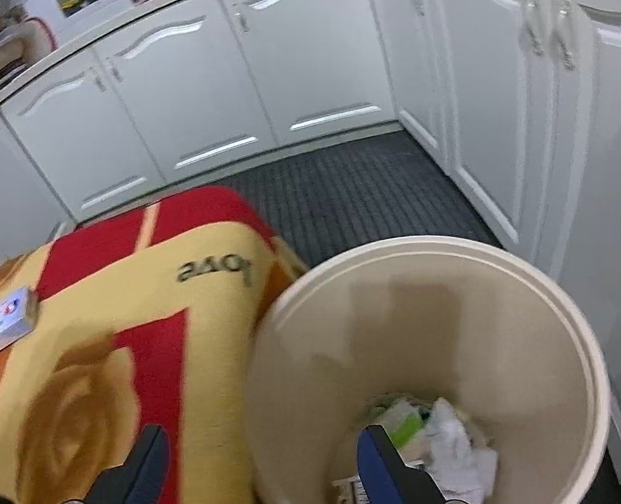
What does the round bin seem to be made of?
It seems to be made of smooth plastic.
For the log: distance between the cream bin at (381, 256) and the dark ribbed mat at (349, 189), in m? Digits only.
0.9
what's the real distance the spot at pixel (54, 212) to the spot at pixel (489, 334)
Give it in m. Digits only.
1.6
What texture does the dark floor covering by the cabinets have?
Ribbed, with parallel lines
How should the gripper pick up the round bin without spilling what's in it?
Grip it firmly by the rim and keep it upright while lifting.
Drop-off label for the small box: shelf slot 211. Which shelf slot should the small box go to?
Slot 211
